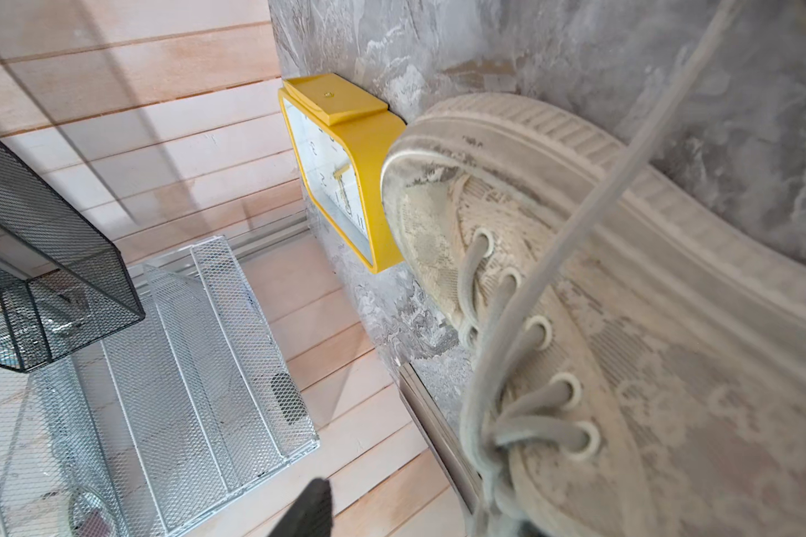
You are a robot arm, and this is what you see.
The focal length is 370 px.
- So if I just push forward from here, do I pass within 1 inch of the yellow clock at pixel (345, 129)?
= No.
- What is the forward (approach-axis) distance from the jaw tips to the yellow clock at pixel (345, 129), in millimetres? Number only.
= 180
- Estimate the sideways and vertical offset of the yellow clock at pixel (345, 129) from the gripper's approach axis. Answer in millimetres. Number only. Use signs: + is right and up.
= [-58, 67]
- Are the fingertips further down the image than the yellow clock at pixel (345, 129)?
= Yes.
